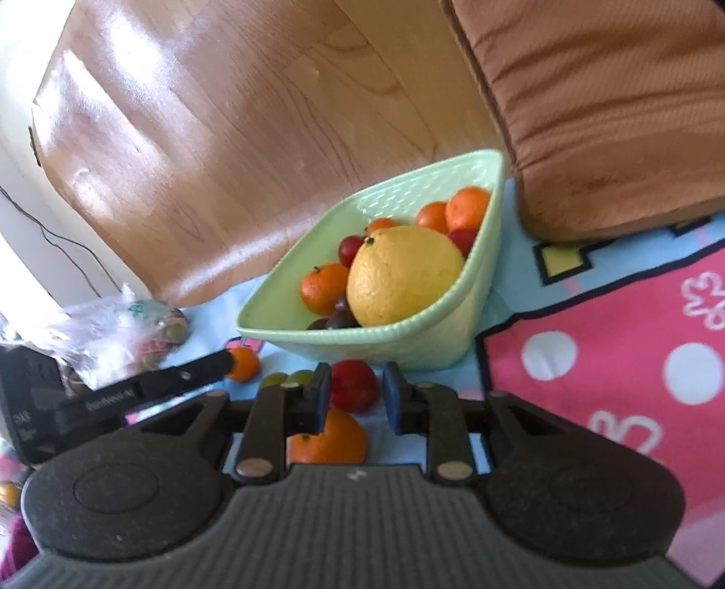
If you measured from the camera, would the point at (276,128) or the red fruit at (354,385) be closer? the red fruit at (354,385)
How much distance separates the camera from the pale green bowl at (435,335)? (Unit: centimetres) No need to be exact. 14 centimetres
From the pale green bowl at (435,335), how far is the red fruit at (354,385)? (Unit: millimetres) 44 millimetres
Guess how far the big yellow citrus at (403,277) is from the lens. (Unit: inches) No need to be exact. 6 inches
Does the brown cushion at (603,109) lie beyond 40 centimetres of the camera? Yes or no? no
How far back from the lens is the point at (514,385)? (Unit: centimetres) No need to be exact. 13 centimetres
